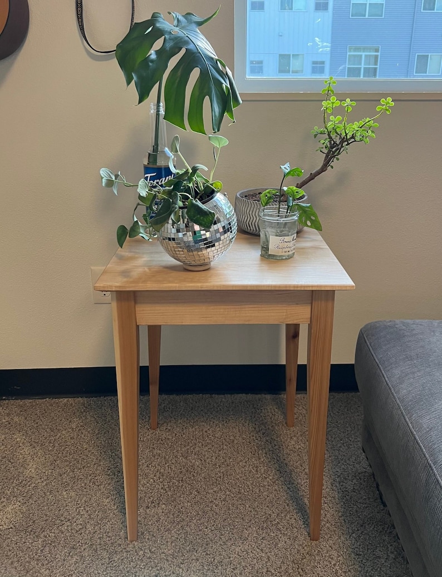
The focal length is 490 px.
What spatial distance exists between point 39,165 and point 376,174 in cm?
93

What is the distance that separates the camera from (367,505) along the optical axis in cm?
117

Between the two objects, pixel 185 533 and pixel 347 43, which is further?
pixel 347 43

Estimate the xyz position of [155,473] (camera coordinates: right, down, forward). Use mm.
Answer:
(-169, 480, 1266)

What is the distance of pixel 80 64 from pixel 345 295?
98 cm

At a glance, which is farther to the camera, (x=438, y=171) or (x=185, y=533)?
(x=438, y=171)

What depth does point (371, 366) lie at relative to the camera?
40.6 inches

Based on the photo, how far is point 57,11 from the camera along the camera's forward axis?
120 centimetres

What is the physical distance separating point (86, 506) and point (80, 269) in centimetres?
65

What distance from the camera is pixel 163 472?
127 centimetres

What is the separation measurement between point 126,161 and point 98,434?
2.55ft

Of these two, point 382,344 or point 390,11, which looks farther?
point 390,11

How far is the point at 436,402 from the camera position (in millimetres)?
849

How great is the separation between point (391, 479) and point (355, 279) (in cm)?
63

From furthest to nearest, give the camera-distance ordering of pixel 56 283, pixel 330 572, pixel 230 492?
pixel 56 283 > pixel 230 492 > pixel 330 572

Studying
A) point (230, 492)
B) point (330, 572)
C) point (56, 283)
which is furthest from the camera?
point (56, 283)

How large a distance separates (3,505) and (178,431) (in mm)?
480

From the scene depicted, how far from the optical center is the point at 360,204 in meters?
1.40

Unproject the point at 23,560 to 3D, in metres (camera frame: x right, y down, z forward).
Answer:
(-0.42, 0.58, 1.04)

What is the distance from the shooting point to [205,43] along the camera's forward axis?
899 mm

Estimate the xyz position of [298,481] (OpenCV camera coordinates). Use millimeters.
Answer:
(194, 486, 1235)

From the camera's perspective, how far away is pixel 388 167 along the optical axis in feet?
4.47

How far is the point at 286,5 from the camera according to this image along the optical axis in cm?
130
